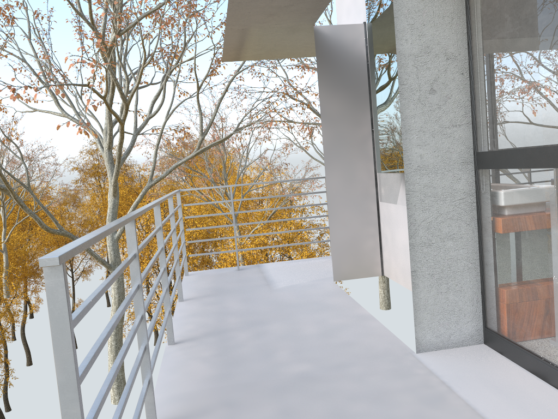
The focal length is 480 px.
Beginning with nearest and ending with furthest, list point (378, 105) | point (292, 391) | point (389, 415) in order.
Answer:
point (389, 415)
point (292, 391)
point (378, 105)

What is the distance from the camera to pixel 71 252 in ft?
3.67

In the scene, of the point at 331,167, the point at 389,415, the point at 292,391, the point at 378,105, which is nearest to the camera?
the point at 389,415

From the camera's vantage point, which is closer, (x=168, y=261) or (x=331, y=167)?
(x=168, y=261)

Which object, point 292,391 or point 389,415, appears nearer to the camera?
point 389,415

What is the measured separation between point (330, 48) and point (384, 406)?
3.17m

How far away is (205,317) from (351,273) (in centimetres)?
149

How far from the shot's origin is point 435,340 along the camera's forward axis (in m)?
2.70

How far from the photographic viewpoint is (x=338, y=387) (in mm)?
2367

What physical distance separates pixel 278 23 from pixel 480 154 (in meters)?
2.27

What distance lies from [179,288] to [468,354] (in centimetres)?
249

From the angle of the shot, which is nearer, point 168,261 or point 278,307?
point 168,261

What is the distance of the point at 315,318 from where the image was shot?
345 centimetres

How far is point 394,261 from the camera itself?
13.9 ft

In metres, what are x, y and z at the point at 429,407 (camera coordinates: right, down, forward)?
(0.65, 0.88, 2.10)

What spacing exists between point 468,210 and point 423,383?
964mm

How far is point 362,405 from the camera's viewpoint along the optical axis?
2168mm

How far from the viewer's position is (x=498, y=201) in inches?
98.8

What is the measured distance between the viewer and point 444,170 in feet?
8.66

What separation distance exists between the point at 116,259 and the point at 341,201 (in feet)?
41.5

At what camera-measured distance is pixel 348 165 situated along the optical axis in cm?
442

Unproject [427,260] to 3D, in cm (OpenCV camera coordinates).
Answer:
(82, 31, 266)

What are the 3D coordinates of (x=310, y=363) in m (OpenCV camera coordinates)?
(0.17, 0.88, 2.67)
